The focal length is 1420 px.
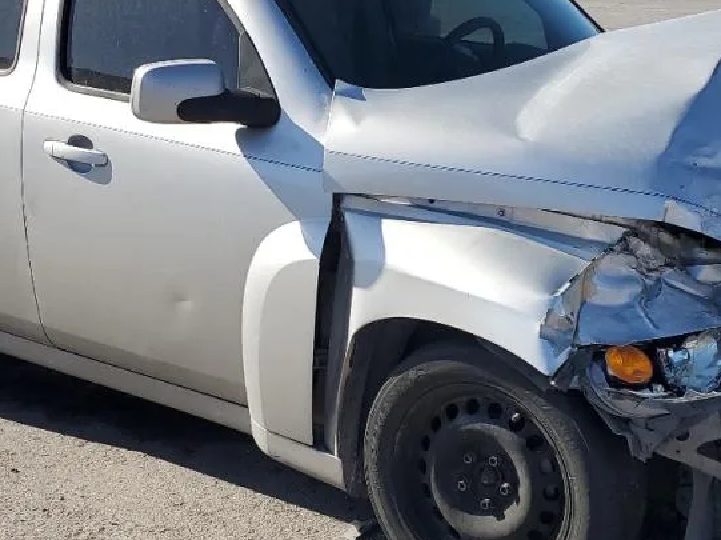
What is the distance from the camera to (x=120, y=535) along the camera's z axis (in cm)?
451

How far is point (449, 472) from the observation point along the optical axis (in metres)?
3.89

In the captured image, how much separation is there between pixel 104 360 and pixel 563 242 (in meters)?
1.88

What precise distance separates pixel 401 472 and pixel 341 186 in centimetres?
82

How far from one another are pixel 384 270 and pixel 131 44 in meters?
1.33

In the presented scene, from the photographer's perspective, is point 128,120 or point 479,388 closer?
point 479,388

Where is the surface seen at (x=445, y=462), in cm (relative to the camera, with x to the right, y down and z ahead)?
(24, 53, 388)

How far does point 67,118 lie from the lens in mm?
4652

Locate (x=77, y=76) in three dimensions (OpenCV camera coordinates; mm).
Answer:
(-925, -635, 4704)

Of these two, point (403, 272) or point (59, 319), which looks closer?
point (403, 272)

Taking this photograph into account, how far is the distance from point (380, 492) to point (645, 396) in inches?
38.3

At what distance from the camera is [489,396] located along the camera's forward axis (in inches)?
146

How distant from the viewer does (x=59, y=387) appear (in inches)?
232

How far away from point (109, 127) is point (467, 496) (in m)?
1.66

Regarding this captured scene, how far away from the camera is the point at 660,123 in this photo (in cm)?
364

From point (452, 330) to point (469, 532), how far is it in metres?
0.58

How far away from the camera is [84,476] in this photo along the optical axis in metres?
4.96

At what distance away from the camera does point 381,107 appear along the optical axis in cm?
407

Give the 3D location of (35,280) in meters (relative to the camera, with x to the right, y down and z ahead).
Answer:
(-1.10, 0.04, 4.86)

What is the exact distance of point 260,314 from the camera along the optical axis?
13.6 ft
